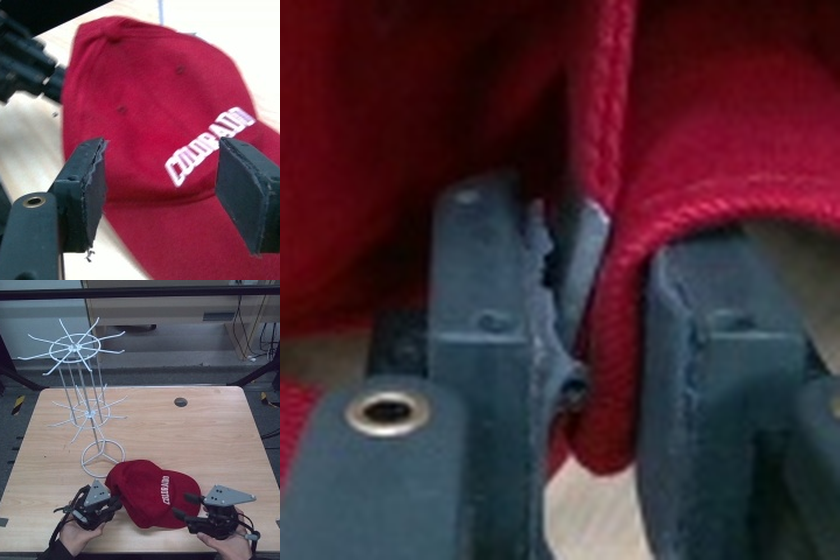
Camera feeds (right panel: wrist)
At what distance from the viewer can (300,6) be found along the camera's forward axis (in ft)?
0.27

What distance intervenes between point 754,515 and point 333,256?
0.06 m

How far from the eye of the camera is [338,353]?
0.16m

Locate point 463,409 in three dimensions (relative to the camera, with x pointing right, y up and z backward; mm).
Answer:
(-7, -9, -74)

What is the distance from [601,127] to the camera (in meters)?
0.09

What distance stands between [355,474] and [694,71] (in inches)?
2.34

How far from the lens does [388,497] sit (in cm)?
6.4

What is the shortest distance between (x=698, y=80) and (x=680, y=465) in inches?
1.61

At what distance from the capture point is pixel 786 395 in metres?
0.08

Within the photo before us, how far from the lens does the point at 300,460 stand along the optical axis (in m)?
0.07

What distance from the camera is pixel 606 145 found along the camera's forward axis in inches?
3.73

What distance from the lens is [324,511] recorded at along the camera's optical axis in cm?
6.3

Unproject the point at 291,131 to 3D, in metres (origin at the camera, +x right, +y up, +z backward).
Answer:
(-0.025, 0.014, -0.091)

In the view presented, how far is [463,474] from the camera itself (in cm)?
6.8

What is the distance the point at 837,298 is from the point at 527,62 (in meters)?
0.09

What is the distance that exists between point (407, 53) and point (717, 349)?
4.2 centimetres

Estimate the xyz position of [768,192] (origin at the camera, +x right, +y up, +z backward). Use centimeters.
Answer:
(1.8, 0.8, -9.2)
